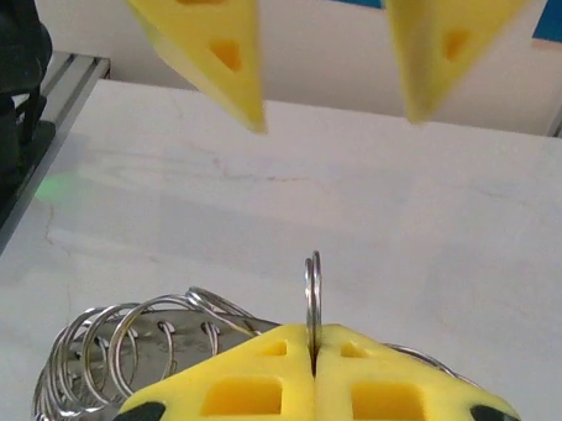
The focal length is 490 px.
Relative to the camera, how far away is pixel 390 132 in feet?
2.016

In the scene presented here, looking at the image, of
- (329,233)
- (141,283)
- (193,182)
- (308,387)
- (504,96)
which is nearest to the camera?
(308,387)

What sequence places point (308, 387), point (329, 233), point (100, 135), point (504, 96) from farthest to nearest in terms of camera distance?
1. point (504, 96)
2. point (100, 135)
3. point (329, 233)
4. point (308, 387)

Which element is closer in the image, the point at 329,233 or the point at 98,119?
the point at 329,233

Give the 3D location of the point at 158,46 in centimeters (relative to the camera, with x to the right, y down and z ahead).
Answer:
(-2.3, -3.1, 9.0)

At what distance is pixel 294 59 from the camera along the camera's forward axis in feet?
2.183

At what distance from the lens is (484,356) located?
1.063 feet

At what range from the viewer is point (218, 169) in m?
0.463

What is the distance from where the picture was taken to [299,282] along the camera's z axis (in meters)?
0.354

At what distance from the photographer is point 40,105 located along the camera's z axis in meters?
0.426

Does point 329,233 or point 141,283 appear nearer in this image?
point 141,283

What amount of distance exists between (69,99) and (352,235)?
1.125 ft

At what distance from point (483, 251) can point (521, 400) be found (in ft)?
0.507

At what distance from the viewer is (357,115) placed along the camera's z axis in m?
0.641

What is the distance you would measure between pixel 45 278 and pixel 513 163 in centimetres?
54.4

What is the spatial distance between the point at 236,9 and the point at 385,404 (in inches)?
2.73

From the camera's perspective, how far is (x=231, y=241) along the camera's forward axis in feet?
1.241

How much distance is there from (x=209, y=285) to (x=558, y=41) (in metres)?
0.672

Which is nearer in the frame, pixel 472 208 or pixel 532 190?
pixel 472 208

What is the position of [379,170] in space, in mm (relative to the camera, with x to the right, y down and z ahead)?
(107, -43, 519)

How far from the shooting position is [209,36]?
85 millimetres

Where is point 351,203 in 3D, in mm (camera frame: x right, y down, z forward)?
(67, -7, 456)

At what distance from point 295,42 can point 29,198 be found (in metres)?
0.410
